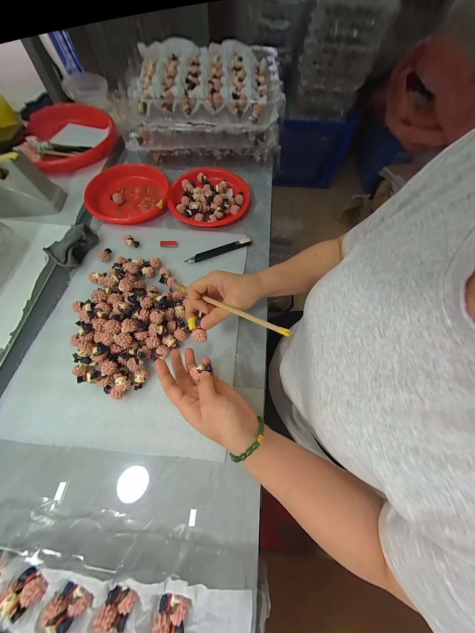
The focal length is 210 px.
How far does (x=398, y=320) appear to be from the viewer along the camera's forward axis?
17.6cm

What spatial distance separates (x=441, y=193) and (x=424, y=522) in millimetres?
265

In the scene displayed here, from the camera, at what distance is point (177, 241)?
42.3cm

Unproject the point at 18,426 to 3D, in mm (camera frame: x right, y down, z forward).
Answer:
(-307, 154, 289)

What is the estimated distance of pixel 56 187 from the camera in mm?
459

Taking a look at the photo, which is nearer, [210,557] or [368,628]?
[210,557]

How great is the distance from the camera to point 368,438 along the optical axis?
0.175 metres

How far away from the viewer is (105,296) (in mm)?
313

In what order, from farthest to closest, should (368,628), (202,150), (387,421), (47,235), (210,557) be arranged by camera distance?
(202,150), (47,235), (368,628), (210,557), (387,421)

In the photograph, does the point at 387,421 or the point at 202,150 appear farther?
the point at 202,150

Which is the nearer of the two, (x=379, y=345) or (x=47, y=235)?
(x=379, y=345)

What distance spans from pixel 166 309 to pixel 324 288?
0.784 ft

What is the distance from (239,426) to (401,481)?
0.139 meters

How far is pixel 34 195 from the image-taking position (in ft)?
1.396

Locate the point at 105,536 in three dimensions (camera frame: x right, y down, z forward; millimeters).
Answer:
(-160, 265, 248)

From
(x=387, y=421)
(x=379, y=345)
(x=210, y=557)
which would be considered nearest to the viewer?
(x=387, y=421)

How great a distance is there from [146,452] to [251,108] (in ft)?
2.160

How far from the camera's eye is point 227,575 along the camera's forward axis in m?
0.236

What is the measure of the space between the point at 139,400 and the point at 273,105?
25.21 inches

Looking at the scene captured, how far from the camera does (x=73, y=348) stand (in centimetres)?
33.1

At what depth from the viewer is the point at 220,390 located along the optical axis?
0.872 ft

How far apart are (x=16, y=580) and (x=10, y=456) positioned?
5.39 inches

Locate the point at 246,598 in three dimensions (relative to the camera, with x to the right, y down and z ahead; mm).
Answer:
(9, 270, 197)
